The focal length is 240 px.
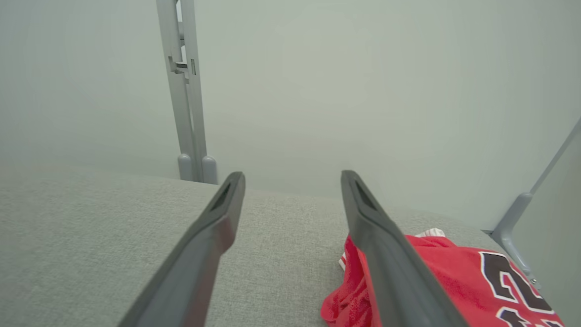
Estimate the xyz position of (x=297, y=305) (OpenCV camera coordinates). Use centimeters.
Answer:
(0.6, 13.4, 23.0)

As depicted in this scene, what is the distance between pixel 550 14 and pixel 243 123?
28.17 inches

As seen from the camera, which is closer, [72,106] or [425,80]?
[425,80]

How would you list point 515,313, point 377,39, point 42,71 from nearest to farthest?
point 515,313 → point 377,39 → point 42,71

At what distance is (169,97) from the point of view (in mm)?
611

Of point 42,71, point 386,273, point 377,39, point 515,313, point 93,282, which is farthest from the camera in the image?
point 42,71

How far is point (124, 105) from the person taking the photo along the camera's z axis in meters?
0.63

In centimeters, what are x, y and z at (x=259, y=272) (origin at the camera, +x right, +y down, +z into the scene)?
(-3.3, 11.4, 25.5)

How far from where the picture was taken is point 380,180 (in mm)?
704

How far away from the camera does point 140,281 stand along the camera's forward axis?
229 millimetres

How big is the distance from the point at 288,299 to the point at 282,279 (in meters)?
0.02

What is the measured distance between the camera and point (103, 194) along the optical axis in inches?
13.19

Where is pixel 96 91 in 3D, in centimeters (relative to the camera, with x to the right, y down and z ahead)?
(-50.8, -18.9, 61.0)

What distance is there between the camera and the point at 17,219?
0.27m

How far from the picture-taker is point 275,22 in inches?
20.15

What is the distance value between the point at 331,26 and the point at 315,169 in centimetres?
35.7

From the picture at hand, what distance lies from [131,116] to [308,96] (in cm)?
47.8

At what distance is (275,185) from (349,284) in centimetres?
52.5

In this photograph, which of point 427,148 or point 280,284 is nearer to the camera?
point 280,284

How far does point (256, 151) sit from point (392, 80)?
38.2 cm

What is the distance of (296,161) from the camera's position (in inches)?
26.96

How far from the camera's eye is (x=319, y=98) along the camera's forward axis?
59.1cm
